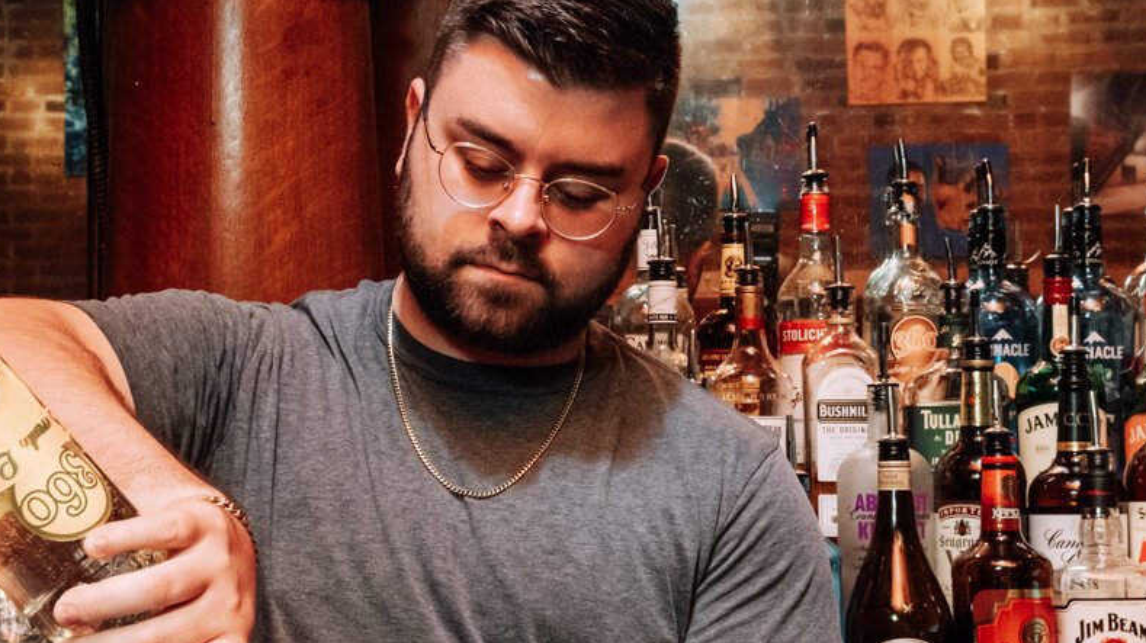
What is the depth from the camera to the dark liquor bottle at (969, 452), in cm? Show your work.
Opposite edges: (989, 339), (942, 591)
Actual size across the line of sight ≈ 27.2 cm
Size in pixels = sqrt((989 - 942)^2 + (591 - 339)^2) = 256 px
Focal length ≈ 1740 px
Distance = focal length * actual size / size in pixels = 1740 * 27.2 / 256 = 184.9 cm
